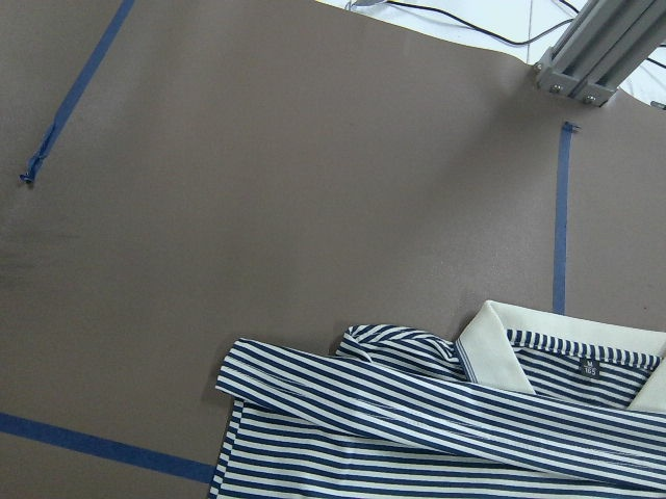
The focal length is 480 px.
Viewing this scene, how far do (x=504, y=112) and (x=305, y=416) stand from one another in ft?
1.028

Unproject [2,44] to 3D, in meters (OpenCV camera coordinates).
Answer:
(-0.261, -0.164, 0.378)

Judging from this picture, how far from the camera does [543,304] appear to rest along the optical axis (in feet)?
1.205

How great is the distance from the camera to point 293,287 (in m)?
0.340

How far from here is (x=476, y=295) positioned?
36.1 centimetres

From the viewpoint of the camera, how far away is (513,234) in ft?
1.267

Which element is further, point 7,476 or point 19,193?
point 19,193

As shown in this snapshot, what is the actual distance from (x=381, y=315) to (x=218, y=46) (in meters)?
0.265

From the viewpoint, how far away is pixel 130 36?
400 millimetres

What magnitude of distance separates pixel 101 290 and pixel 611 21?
1.403 feet

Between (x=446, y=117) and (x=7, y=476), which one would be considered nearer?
(x=7, y=476)

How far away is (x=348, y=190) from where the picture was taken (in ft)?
1.237

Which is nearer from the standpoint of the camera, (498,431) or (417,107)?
(498,431)

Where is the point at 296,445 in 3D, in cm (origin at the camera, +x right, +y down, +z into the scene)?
(-2.3, 12.0, 30.1)

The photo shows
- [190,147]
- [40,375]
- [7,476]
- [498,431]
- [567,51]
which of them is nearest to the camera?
[7,476]

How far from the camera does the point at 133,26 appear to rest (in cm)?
40.5

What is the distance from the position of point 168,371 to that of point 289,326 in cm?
8.2

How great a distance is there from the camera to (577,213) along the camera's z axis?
1.325ft

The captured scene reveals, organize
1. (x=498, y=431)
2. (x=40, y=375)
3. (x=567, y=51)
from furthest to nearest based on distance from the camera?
(x=567, y=51)
(x=498, y=431)
(x=40, y=375)

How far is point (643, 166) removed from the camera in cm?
43.6

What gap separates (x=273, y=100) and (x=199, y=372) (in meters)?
0.224

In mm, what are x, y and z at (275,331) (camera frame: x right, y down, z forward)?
(-39, 53, 327)

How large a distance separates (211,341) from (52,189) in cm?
15.7
